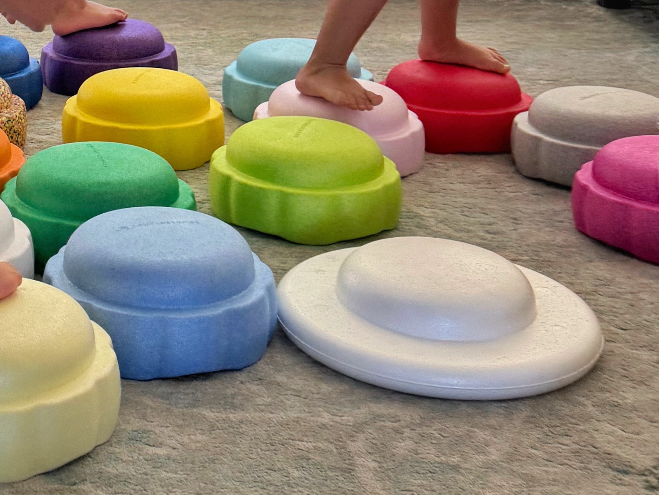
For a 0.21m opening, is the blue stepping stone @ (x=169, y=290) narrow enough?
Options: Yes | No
No

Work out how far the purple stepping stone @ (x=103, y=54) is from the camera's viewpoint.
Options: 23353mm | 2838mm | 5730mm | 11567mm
2838mm

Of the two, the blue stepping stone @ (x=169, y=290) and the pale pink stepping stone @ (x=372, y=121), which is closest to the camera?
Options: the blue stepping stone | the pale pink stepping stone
the blue stepping stone

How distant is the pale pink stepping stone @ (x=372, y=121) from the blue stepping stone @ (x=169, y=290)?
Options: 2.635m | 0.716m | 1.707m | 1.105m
0.716m

